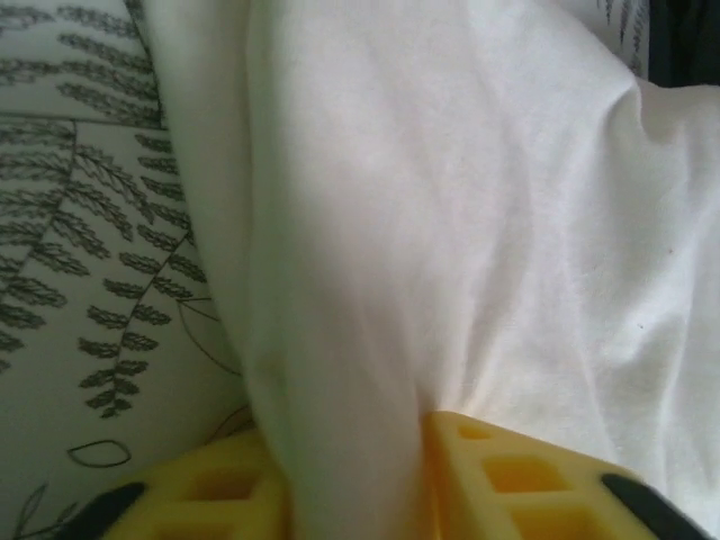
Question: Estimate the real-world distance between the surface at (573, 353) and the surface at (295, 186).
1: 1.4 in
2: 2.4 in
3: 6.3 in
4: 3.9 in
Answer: 4: 3.9 in

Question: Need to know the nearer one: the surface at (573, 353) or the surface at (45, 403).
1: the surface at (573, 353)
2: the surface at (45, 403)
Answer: 2: the surface at (45, 403)

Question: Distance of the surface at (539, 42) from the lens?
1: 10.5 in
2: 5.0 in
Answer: 2: 5.0 in

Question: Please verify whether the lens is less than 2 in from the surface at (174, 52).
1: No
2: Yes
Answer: 1: No

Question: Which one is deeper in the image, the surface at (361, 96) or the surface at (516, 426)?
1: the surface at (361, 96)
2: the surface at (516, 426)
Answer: 2: the surface at (516, 426)

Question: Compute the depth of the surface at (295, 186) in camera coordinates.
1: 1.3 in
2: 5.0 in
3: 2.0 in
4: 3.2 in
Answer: 4: 3.2 in

